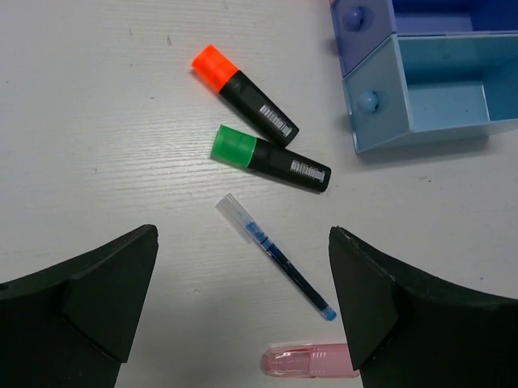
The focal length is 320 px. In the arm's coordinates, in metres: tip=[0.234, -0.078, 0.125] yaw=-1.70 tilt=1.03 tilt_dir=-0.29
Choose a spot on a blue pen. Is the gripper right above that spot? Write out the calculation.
Blue pen: pixel (229, 206)
Spot straight below the gripper: (210, 234)
Gap right in the image ≈ 0.015 m
Gap up in the image ≈ 0.023 m
Image right, in the arm's axes = (cos(yaw), sin(yaw)) = (cos(-1.70), sin(-1.70)) = (-0.129, -0.992)
Image up, in the arm's axes = (-sin(yaw), cos(yaw)) = (0.992, -0.129)
Move = gap right · image right + gap up · image up = 0.015 · (-0.129, -0.992) + 0.023 · (0.992, -0.129) = (0.021, -0.018) m
New position = tip + move = (0.234, -0.078) + (0.021, -0.018) = (0.255, -0.096) m
Length of the move = √(0.021² + (-0.018)²) = 0.028 m
Lined up (within 0.02 m)? 0.028 ≥ 0.02, so no
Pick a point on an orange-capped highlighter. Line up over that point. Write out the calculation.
Orange-capped highlighter: pixel (220, 73)
Spot straight below the gripper: (210, 234)
Gap right in the image ≈ 0.003 m
Gap up in the image ≈ 0.131 m
Image right, in the arm's axes = (cos(yaw), sin(yaw)) = (cos(-1.70), sin(-1.70)) = (-0.129, -0.992)
Image up, in the arm's axes = (-sin(yaw), cos(yaw)) = (0.992, -0.129)
Move = gap right · image right + gap up · image up = 0.003 · (-0.129, -0.992) + 0.131 · (0.992, -0.129) = (0.130, -0.020) m
New position = tip + move = (0.234, -0.078) + (0.130, -0.020) = (0.364, -0.098) m
Length of the move = √(0.130² + (-0.020)²) = 0.132 m
Lined up already (within 0.02 m)? 0.132 ≥ 0.02, so no
